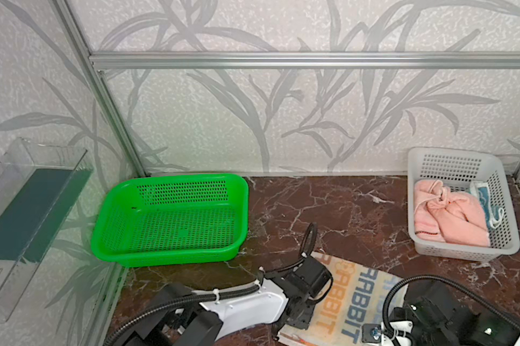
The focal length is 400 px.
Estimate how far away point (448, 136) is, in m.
1.19
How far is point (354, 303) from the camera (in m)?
0.96
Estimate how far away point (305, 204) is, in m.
1.17
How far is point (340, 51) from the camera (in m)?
0.98
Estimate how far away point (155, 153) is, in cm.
121.8
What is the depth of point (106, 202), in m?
1.07
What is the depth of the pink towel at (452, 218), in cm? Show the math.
Edges: (448, 244), (455, 192)
Real size: about 14.6 cm
Size in the image = sqrt((455 - 448)^2 + (244 - 192)^2) = 52 px
Distance from the camera = focal length * real size / size in the image = 400 * 14.6 / 52 = 112.3 cm
